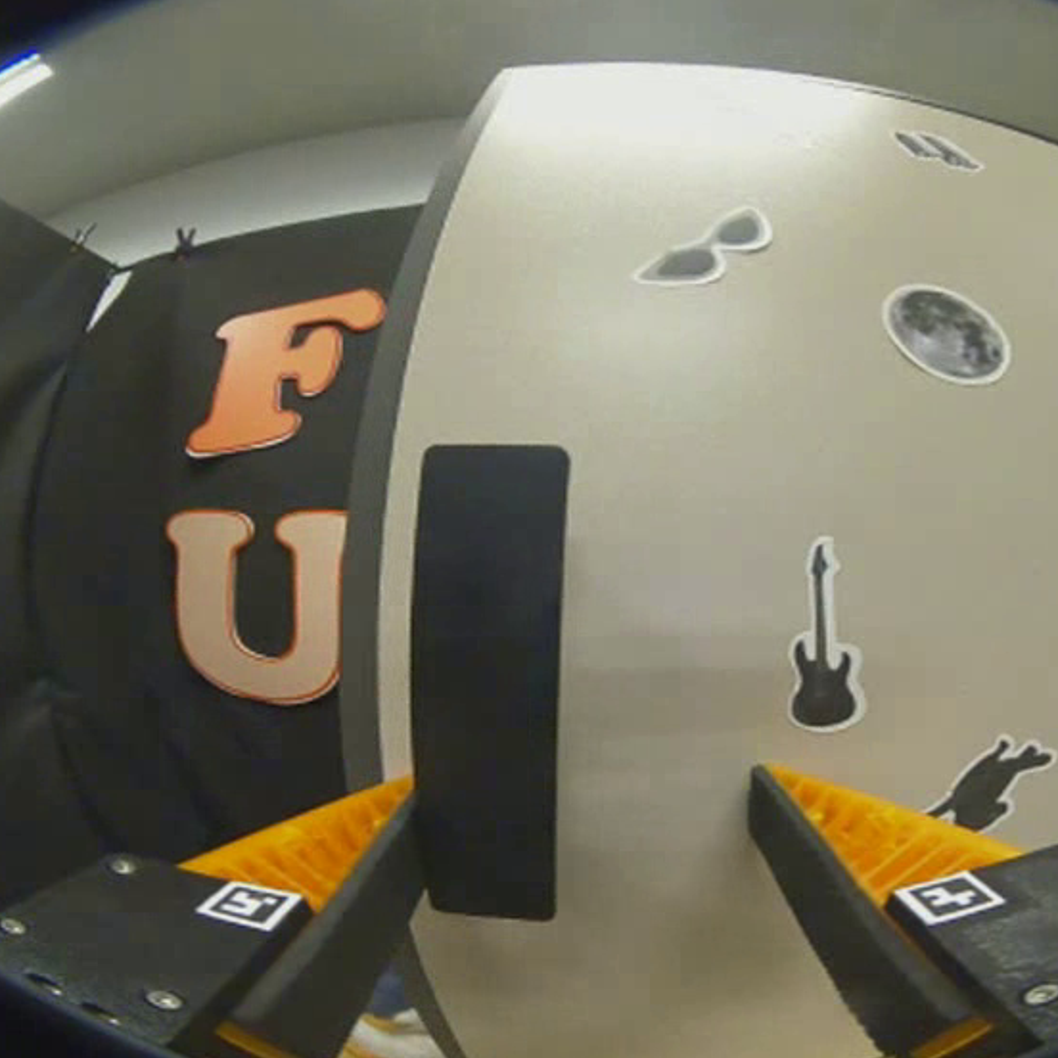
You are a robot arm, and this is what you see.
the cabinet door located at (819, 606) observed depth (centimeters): 15.7
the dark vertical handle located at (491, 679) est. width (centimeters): 3.0
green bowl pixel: not in the image
